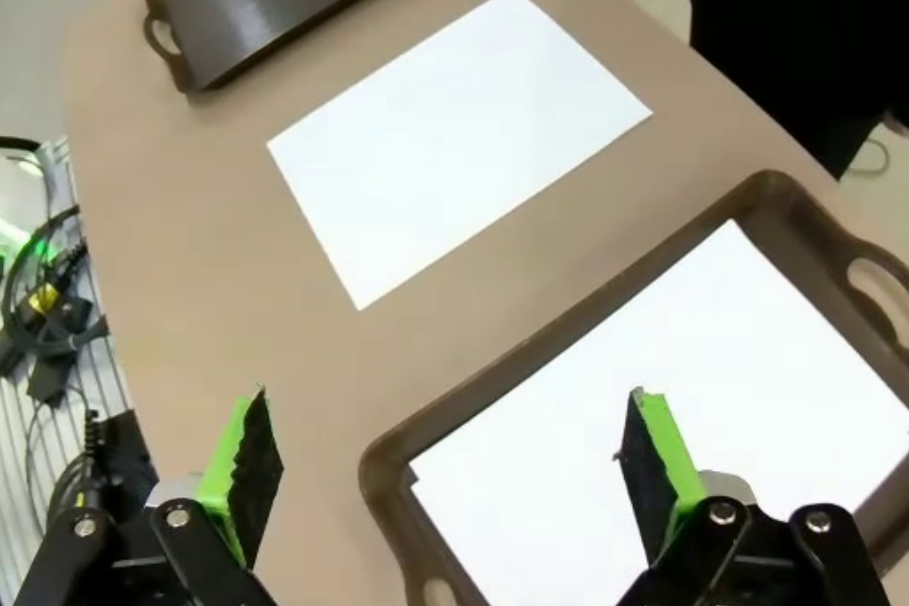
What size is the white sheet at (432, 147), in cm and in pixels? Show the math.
Physical size ≈ 29.3 cm
Opposite edges: (313, 226), (582, 49)
Size in pixels = sqrt((582 - 313)^2 + (226 - 49)^2) = 322 px
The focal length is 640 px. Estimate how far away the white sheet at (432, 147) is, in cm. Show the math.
Depth = focal length * physical size / size in pixels = 640 * 29.3 / 322 = 58.2 cm
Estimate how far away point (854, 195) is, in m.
1.34
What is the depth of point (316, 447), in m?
0.46
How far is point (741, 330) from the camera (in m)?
0.42
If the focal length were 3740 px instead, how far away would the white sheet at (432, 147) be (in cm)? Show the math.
Depth = focal length * physical size / size in pixels = 3740 * 29.3 / 322 = 340.3 cm
